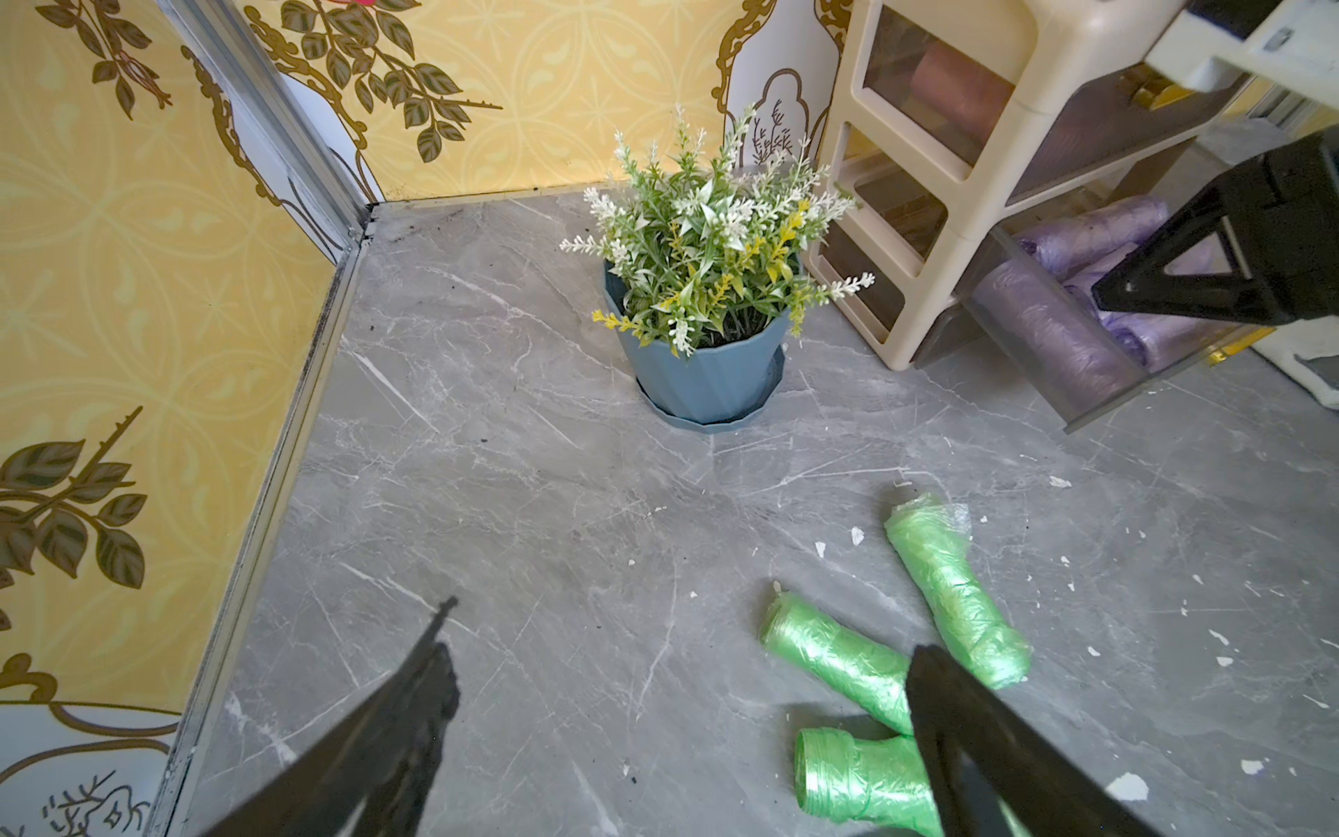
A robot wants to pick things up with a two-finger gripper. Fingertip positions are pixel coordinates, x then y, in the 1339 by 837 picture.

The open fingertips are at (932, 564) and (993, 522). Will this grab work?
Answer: No

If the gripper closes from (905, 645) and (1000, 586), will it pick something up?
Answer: Yes

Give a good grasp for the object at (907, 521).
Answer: [[907, 605], [971, 558]]

